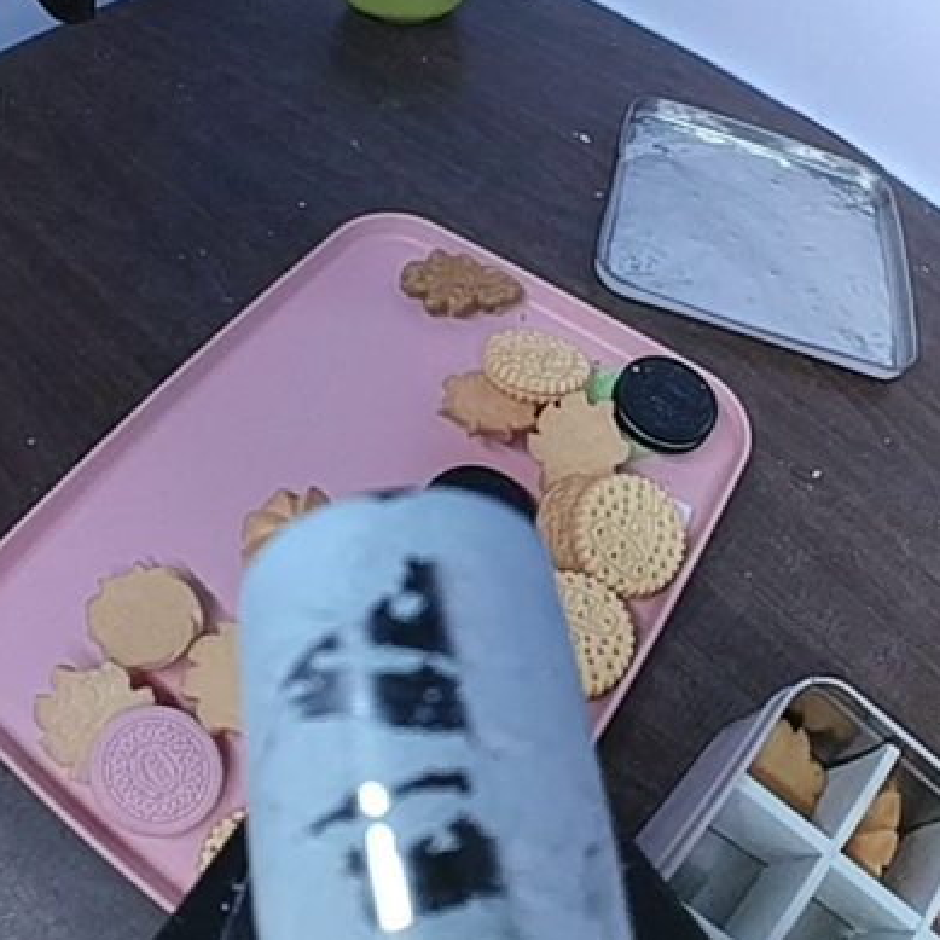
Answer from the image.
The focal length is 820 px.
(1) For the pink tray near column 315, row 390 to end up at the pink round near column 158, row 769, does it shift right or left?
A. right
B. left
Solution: B
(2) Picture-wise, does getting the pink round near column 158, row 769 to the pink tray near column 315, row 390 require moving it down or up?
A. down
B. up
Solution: B
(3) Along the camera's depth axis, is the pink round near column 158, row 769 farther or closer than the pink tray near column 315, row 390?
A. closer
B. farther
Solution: A
